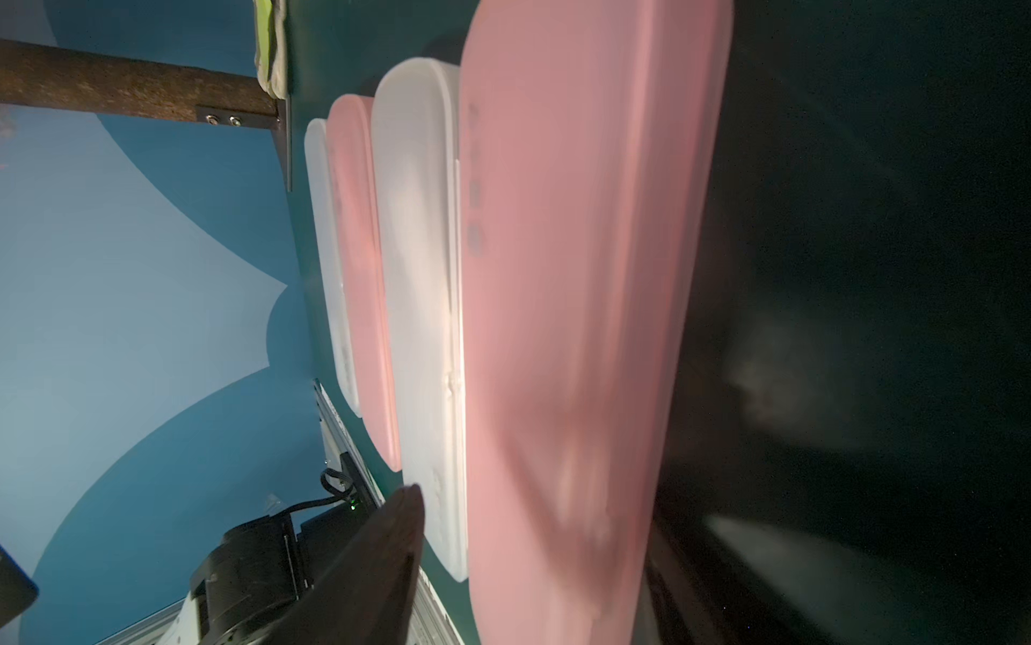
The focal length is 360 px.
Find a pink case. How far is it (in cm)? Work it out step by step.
Location: (349, 142)
Edge pixels: (347, 95), (375, 446)
Apparent size = √((375 - 347)² + (446 - 95)²) = 352 px
Actual size ≈ 20.2 cm
Depth = focal length · actual size / apparent size = 360 · 20.2 / 352 = 20.7 cm
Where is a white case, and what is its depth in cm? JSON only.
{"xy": [324, 209], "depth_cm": 26.6}
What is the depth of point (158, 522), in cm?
54.5
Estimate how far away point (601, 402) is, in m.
0.072
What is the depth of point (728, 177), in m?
0.068
